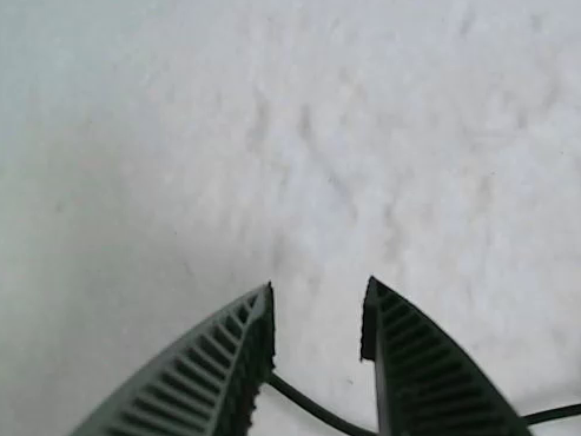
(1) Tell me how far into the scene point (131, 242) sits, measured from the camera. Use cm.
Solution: 19.0 cm
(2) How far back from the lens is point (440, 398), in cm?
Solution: 9.1 cm
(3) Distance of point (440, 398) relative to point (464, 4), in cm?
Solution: 14.6 cm
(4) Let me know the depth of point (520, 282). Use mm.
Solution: 166 mm
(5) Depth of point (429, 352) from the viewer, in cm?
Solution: 10.3 cm
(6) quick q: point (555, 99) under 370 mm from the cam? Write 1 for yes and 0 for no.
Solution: 1
